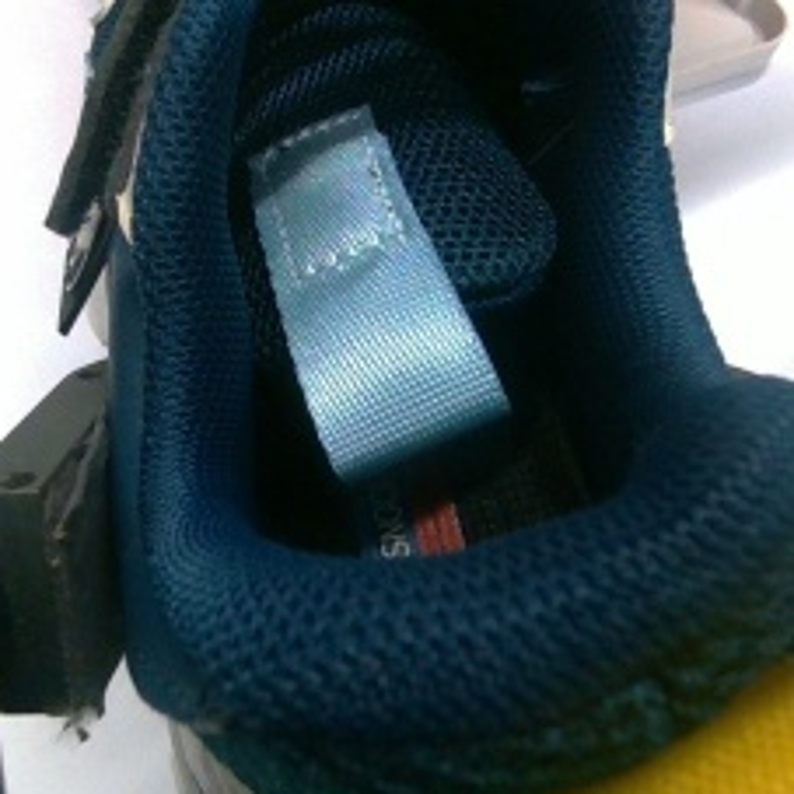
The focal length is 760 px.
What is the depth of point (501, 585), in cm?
5.9
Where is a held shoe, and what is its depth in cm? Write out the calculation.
Pixel: (445, 348)
Edge pixels: (118, 444), (716, 347)
Apparent size = sqrt((716 - 118)^2 + (444 - 347)^2) = 606 px
Physical size ≈ 6.3 cm
Depth = focal length * physical size / apparent size = 760 * 6.3 / 606 = 7.9 cm
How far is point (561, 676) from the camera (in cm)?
5.6
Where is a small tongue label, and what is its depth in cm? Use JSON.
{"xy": [428, 526], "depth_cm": 8.4}
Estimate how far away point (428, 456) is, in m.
0.085
